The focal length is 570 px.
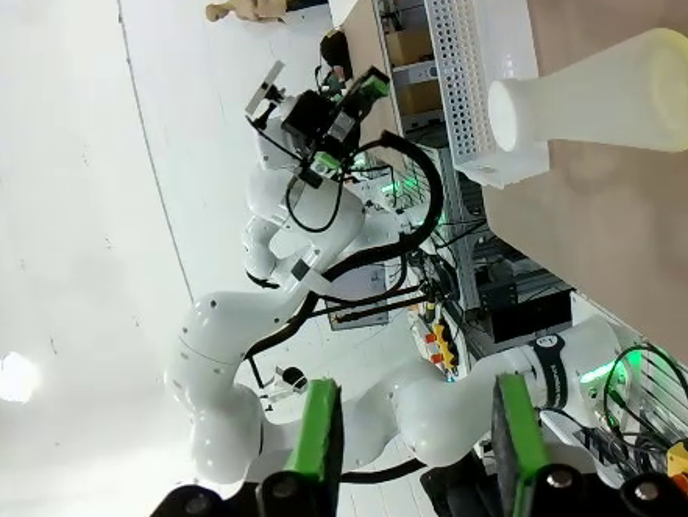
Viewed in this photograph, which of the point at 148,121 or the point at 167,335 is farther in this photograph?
the point at 167,335

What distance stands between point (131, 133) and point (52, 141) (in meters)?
0.650

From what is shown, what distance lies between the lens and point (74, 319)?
4275mm

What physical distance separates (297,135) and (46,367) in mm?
4600

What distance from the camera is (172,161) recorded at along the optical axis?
13.276 feet

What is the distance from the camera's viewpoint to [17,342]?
4242 mm

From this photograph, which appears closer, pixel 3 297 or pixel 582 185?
pixel 582 185

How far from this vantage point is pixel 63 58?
3676 mm

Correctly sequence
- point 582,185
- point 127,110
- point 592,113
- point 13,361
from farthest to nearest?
point 13,361, point 127,110, point 582,185, point 592,113

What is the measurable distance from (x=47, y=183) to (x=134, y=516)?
2521 mm

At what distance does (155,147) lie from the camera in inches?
157.16

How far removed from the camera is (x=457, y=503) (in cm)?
264.3

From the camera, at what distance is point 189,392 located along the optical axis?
81.7 centimetres

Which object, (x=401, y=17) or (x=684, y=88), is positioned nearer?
(x=684, y=88)

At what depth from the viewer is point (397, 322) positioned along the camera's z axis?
137.81 inches

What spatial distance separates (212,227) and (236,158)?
556 mm

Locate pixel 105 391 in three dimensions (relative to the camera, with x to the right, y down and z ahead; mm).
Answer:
(-2067, 1126, 4480)

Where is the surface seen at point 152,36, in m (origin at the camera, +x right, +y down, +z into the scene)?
(-1.424, -1.597, 3.747)

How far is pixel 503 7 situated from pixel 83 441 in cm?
466.5

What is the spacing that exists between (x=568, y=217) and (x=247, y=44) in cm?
365.0

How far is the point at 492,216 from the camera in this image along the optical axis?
3.223ft

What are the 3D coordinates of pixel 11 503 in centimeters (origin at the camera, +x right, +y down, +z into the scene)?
(-265.1, 189.3, 360.9)

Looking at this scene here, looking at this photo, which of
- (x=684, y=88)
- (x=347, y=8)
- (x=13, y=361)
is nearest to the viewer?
(x=684, y=88)
